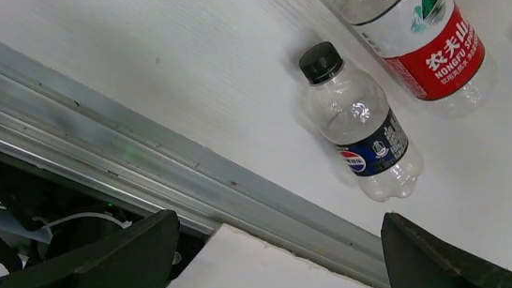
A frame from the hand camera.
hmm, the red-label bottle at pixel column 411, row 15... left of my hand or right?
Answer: Confirmed: right.
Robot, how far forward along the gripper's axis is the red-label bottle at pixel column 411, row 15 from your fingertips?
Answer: Looks like 14.8 cm.
